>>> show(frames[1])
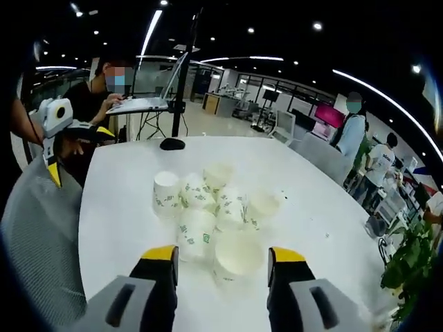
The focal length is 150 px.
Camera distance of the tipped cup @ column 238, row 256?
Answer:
~0.18m
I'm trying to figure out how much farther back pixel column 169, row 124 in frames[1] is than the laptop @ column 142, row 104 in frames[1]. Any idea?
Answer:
~2.52m
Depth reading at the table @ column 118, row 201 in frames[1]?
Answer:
~0.29m
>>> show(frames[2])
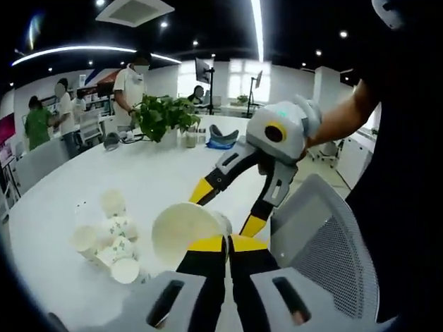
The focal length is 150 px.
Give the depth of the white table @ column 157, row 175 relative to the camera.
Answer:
~0.56m
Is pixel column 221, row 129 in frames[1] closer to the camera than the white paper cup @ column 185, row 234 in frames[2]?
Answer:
nope
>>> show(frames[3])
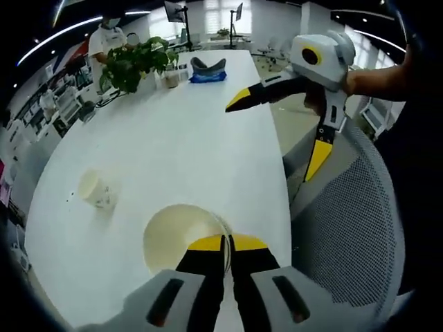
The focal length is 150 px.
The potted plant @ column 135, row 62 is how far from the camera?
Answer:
~0.41m
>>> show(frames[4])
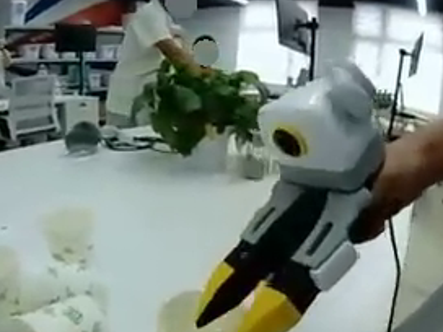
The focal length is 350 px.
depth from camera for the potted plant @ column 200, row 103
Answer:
~0.85m
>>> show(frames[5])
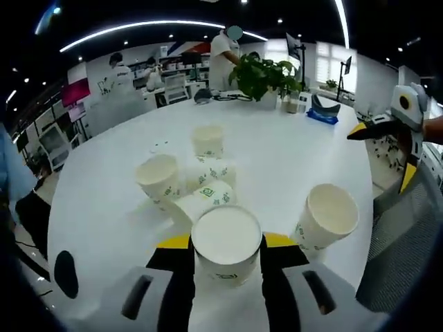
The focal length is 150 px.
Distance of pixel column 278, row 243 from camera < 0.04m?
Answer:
nope
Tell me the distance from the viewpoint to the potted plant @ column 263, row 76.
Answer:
~0.57m
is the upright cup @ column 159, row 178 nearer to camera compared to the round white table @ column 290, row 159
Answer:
yep
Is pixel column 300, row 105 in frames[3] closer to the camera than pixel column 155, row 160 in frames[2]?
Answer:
nope
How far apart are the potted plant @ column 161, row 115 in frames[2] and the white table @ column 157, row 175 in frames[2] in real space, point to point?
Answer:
~0.32m
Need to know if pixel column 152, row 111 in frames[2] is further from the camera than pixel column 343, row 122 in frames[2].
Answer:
yep
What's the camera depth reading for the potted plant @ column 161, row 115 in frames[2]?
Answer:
~0.68m
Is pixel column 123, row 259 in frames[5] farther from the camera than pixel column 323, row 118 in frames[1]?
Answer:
nope
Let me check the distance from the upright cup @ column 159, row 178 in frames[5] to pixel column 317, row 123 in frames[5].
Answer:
~0.70m
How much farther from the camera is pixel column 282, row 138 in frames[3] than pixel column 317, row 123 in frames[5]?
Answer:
1.02m
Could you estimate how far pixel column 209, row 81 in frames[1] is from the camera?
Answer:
~5.27m
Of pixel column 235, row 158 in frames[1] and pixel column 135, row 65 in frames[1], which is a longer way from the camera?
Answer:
pixel column 135, row 65 in frames[1]
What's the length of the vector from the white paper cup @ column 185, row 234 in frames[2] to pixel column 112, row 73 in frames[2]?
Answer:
~6.76m
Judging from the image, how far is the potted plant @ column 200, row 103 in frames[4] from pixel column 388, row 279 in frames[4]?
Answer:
~0.59m
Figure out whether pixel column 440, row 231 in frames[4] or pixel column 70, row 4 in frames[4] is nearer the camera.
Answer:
pixel column 440, row 231 in frames[4]
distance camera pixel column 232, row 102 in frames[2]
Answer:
~4.24m
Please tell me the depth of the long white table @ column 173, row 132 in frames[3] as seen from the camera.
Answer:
~0.40m
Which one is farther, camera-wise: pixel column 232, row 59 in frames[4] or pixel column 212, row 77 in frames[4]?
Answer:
pixel column 232, row 59 in frames[4]
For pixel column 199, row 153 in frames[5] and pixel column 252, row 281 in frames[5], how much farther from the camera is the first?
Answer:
~0.16m
